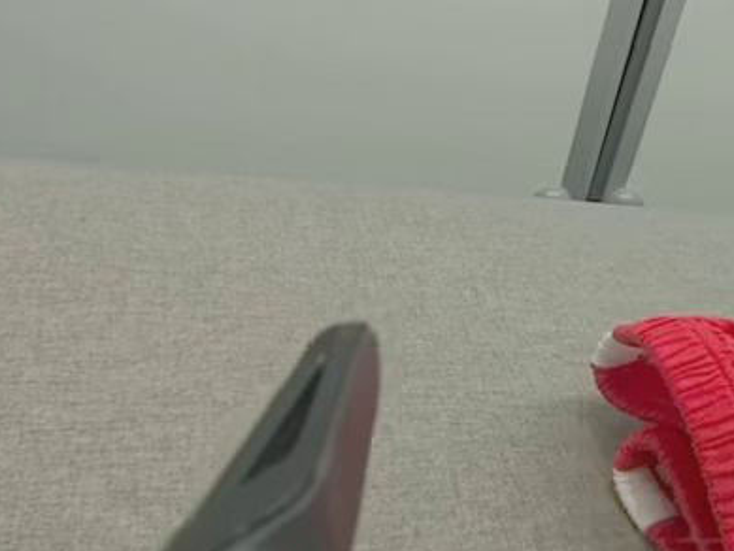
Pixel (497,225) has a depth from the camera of 42.9 cm.
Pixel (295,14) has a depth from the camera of 67.9 cm.
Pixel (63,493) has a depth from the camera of 25.5 cm.
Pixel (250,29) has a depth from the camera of 68.2 cm.
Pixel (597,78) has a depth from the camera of 73.4 cm.
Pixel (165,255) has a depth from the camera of 36.7 cm.
